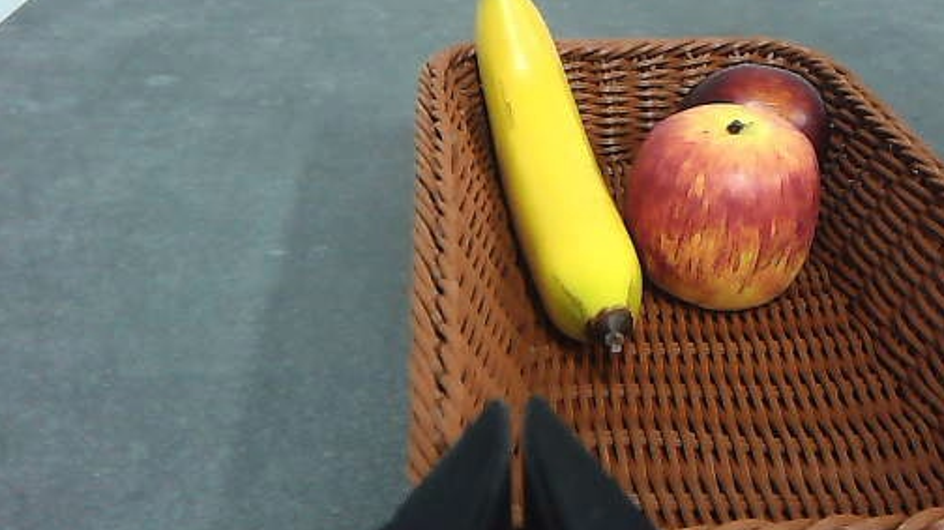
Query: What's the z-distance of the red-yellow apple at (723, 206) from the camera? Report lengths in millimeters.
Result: 290
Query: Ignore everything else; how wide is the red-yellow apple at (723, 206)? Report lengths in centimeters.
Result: 6.8
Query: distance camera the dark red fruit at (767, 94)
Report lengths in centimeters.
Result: 35.2
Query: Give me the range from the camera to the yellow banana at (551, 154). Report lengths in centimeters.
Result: 33.2
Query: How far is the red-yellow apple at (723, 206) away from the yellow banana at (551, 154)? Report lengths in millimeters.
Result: 74
